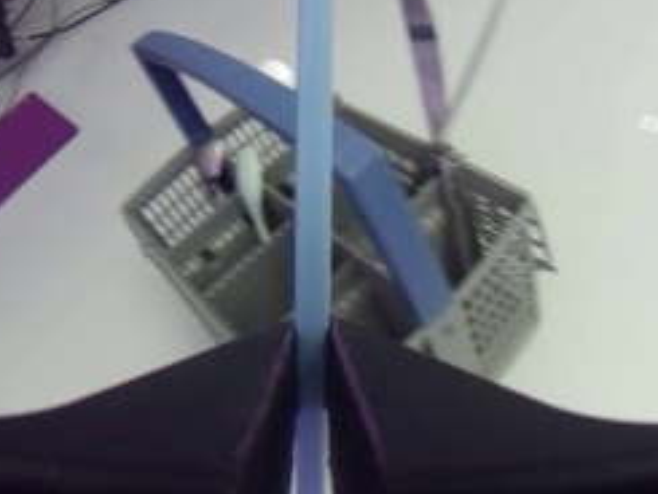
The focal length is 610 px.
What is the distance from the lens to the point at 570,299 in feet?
1.199

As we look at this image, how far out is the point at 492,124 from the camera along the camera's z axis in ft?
1.588

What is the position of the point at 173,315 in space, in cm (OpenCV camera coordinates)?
(-12.4, 5.7, 47.8)

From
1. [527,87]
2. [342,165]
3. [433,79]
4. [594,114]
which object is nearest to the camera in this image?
[342,165]

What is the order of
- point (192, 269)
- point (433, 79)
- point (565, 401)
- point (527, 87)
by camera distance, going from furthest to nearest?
point (527, 87) > point (192, 269) > point (565, 401) > point (433, 79)

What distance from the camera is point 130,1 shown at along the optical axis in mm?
982

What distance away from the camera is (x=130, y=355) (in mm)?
465

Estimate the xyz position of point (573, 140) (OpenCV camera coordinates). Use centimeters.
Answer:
(19.0, -7.9, 44.3)

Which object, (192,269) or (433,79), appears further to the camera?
(192,269)

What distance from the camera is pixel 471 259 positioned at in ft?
1.075

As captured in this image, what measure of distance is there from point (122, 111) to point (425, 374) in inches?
28.47

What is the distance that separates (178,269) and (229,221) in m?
0.044

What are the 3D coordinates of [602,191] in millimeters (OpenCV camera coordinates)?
(196, -35, 405)

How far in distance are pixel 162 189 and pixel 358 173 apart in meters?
0.232

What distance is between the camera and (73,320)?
515 mm

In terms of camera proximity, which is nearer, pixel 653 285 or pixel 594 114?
pixel 653 285

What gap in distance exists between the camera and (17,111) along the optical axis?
33.79 inches

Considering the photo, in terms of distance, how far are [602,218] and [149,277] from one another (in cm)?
36.8

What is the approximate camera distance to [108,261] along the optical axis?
0.548m

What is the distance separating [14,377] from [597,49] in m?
0.606

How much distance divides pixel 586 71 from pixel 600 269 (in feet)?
0.676

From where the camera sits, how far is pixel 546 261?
1.040ft

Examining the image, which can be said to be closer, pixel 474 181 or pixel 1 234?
pixel 474 181
